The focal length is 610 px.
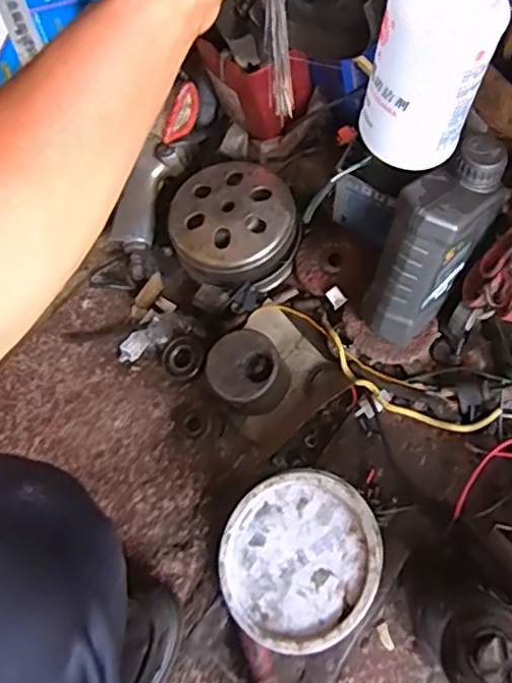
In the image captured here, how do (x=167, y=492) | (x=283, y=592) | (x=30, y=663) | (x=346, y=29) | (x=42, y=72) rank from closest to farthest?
(x=30, y=663) < (x=42, y=72) < (x=346, y=29) < (x=283, y=592) < (x=167, y=492)

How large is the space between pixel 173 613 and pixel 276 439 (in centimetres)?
16.6

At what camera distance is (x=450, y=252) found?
516 mm

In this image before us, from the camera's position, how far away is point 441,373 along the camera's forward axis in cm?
61.0

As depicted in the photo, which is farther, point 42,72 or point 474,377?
point 474,377

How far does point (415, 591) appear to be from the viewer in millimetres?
565

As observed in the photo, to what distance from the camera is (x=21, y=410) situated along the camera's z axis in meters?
0.703

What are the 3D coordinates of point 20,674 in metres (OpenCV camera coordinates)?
(-0.080, 0.115, 0.260)

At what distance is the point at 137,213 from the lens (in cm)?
68.7

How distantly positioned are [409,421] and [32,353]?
410 mm

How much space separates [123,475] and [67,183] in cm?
41.1

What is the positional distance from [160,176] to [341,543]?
0.450 m

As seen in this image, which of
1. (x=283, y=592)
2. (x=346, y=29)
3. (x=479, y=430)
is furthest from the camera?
(x=479, y=430)

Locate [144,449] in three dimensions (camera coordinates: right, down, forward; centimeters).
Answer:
(-10.5, 10.1, 66.5)

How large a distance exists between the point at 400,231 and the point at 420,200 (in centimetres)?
3.8

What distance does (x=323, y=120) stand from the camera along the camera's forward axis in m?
0.663

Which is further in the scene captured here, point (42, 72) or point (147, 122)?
point (147, 122)

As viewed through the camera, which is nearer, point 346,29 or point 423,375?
point 346,29

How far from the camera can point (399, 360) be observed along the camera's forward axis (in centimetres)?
61.4

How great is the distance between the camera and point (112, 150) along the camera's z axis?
31.5cm

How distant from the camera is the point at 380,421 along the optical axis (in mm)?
614

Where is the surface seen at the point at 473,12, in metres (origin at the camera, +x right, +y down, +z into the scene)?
(0.123, -0.186, 0.308)

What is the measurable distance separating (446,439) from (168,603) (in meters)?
0.285
